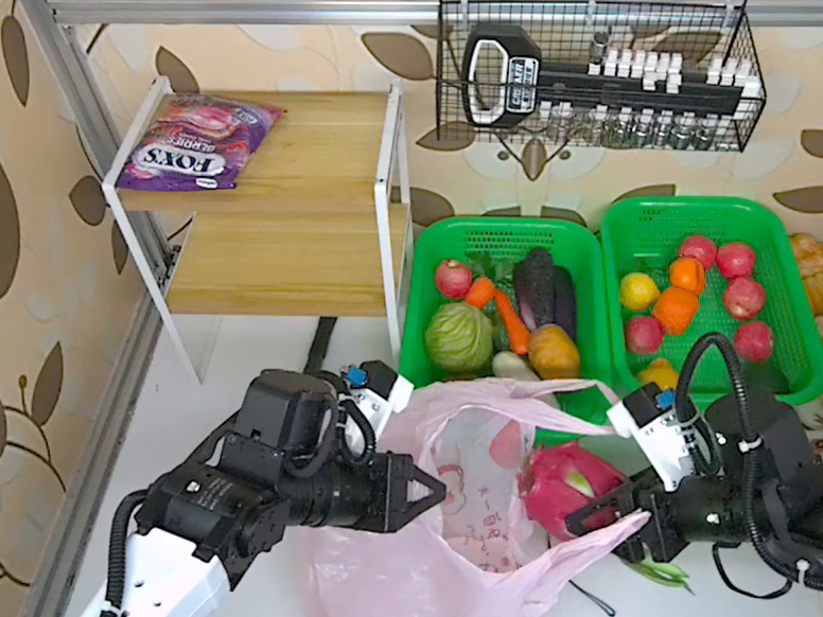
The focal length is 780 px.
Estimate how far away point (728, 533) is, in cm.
64.6
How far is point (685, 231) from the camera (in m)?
1.199
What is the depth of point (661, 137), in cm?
89.9
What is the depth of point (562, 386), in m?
0.819
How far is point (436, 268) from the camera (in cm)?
113.2
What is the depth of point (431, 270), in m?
1.130
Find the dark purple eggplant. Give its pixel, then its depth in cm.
(543, 292), 109.5 cm
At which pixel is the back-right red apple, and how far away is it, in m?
(735, 261), 1.153 m
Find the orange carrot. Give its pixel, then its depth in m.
(480, 292), 1.139 m
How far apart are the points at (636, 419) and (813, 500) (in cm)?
16.0
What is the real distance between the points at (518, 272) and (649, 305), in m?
0.196
